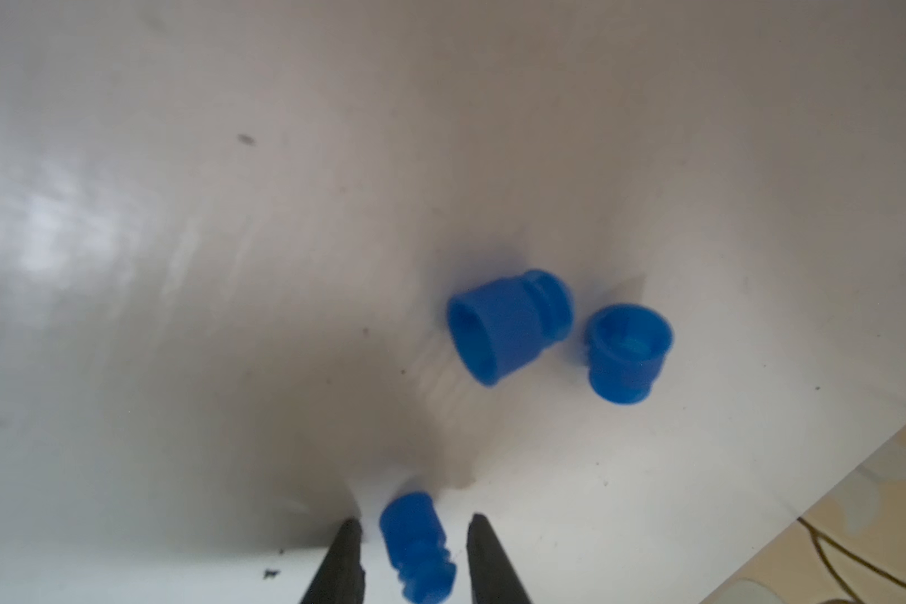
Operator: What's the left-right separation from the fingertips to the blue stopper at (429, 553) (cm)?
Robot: right by 0.5cm
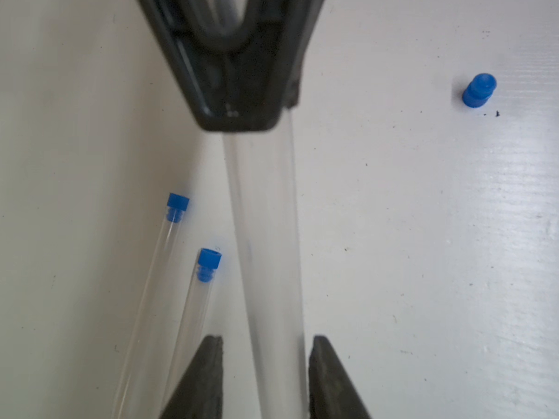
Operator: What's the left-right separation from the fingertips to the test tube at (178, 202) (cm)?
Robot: left by 6.9cm
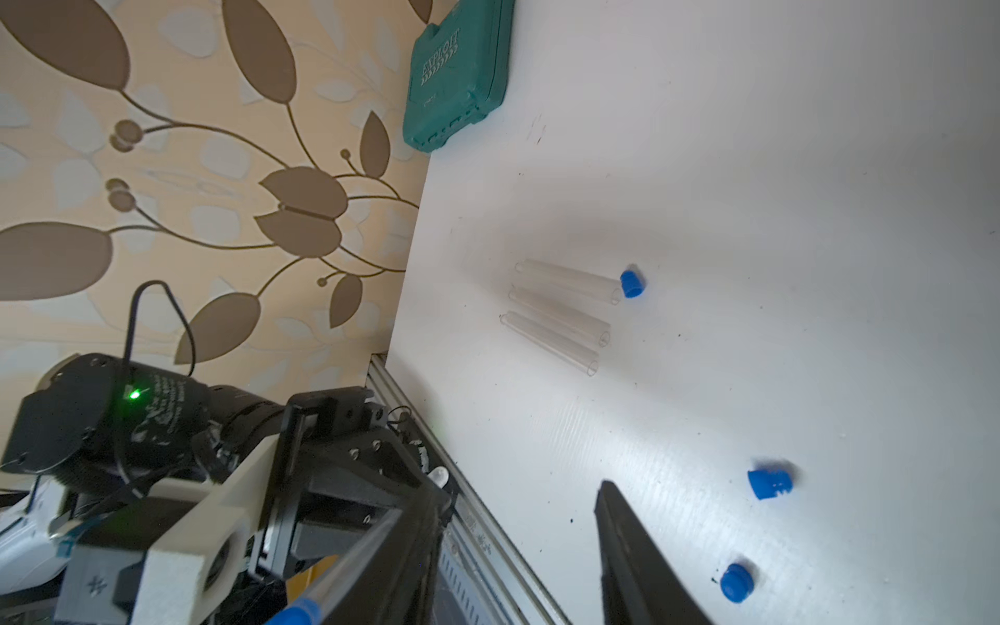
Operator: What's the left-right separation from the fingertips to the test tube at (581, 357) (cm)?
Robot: right by 7.1cm
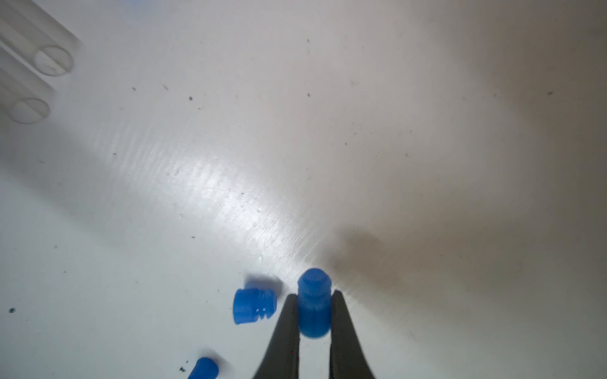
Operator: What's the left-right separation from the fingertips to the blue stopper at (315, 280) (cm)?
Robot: right by 0.2cm
